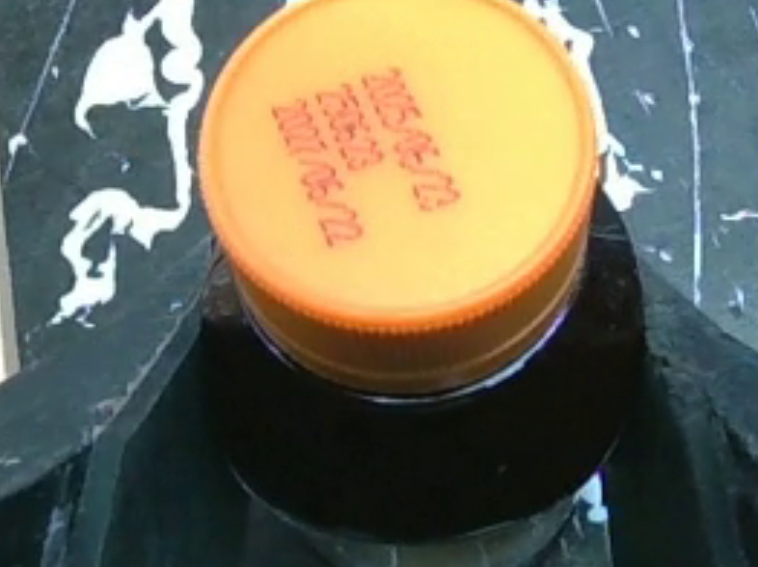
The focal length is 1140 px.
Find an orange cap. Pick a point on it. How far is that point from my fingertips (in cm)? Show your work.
Where the fingertips would meet: pixel (427, 271), depth ≈ 14.9 cm
Orange cap: pixel (400, 131), depth ≈ 7.9 cm
Ahead = object depth - fingertip depth = 7.9 - 14.9 = -7.0 cm
Right of the fingertips ≈ -0.1 cm
Down from the fingertips ≈ -1.9 cm
Distance = sqrt(ahead^2 + right^2 + down^2) = sqrt((-7.0)^2 + (-0.1)^2 + (-1.9)^2) = 7.3 cm
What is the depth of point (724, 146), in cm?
18.6
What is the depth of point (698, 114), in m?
0.19
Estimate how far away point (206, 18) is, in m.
0.21
